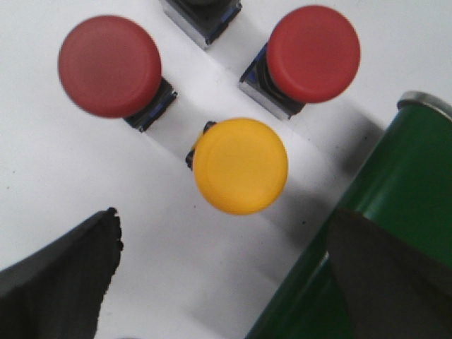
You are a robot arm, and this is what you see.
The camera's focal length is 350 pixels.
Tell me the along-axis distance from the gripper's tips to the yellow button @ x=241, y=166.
3.2cm
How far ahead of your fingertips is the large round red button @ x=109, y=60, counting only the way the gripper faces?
4.1cm
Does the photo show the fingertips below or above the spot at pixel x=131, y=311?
above
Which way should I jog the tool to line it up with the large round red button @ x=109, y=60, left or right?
left
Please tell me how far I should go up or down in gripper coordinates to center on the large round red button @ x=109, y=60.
up: 5.9cm
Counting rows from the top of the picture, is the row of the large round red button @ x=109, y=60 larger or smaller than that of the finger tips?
smaller
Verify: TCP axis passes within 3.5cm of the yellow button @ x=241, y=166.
yes
